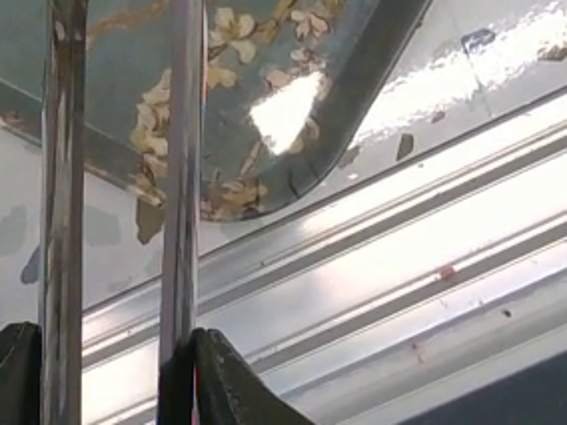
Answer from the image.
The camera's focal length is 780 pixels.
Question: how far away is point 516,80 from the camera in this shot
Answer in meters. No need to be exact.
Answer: 0.28 m

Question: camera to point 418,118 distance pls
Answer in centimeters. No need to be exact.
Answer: 28 cm

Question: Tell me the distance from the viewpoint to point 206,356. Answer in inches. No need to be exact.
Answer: 5 in

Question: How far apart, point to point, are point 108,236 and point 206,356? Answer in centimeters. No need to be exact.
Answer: 16 cm

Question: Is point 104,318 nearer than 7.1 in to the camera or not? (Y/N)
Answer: N

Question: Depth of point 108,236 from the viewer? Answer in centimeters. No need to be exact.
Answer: 27 cm

